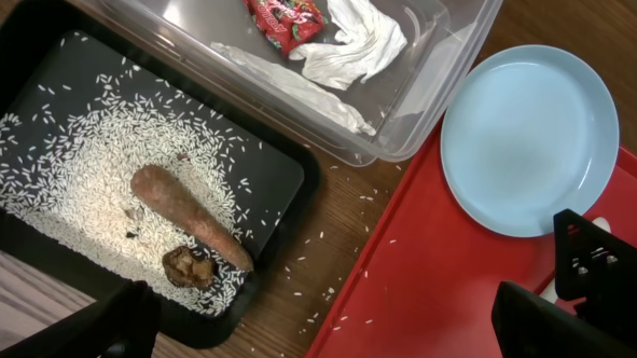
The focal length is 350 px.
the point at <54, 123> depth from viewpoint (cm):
30
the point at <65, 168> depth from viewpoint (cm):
30
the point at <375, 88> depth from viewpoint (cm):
34
